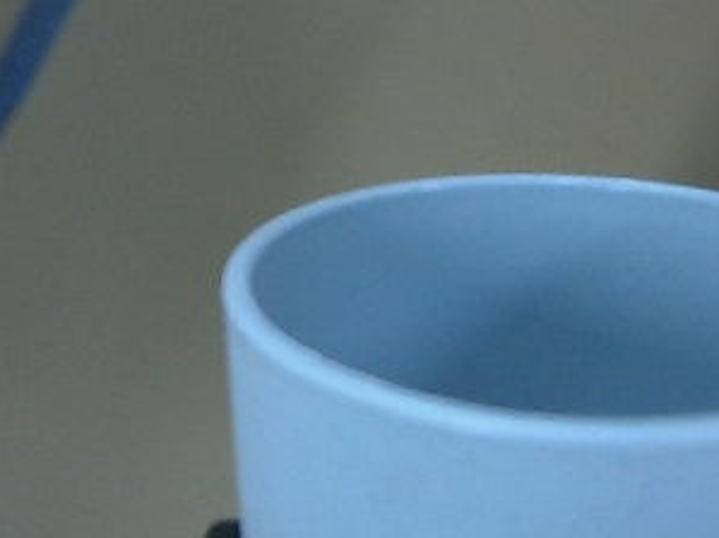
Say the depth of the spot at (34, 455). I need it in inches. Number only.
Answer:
10.7
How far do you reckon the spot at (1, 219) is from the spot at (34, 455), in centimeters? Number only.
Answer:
5.5
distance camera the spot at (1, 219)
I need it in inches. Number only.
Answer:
10.6
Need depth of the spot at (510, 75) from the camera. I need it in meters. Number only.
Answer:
0.260
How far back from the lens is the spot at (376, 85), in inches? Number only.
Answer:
10.3
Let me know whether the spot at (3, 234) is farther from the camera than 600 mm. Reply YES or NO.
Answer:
NO
